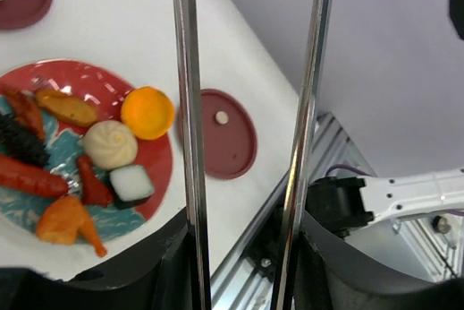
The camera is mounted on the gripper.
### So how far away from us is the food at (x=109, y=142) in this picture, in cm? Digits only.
38.5

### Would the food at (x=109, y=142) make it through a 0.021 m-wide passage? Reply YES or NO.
NO

